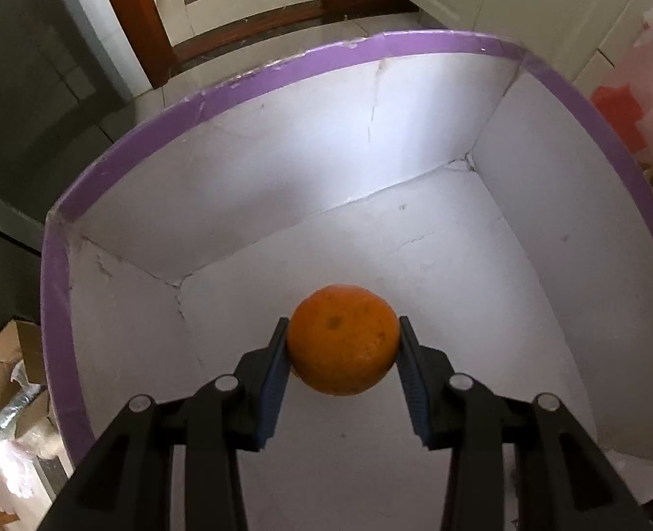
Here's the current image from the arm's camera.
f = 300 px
At what distance from the camera does the surface at (199,262) appear?
17.9 cm
Please verify whether the lens is less than 9 cm from the surface at (330,237). Yes or no?
No
Which is closer to where the photo was taken from, the surface at (226,200) or the surface at (188,99)?
The surface at (188,99)
